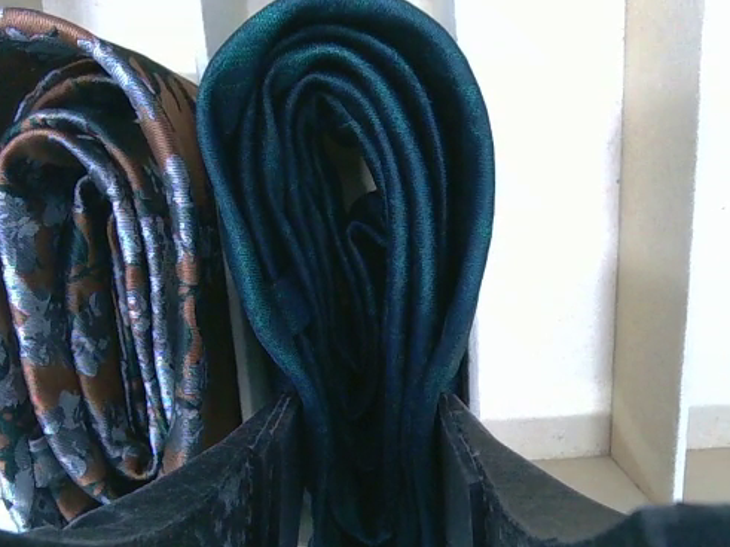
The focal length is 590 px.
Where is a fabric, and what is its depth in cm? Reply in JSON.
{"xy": [359, 278], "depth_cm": 14.9}
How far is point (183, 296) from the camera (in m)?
0.122
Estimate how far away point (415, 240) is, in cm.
11.9
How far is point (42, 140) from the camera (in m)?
0.118
